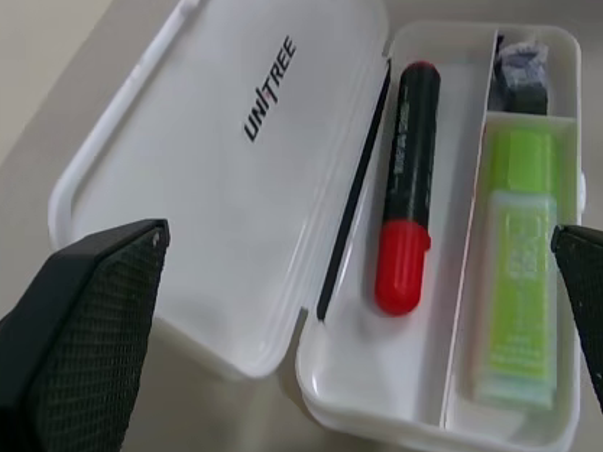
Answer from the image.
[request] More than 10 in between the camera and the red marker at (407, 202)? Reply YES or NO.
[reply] NO
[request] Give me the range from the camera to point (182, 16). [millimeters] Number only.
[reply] 158
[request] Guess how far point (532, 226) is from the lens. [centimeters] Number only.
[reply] 20.2
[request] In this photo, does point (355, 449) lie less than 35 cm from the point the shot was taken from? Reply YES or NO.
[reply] YES
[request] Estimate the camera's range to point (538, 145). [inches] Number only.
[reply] 8.6
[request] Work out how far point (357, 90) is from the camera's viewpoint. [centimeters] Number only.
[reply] 23.9
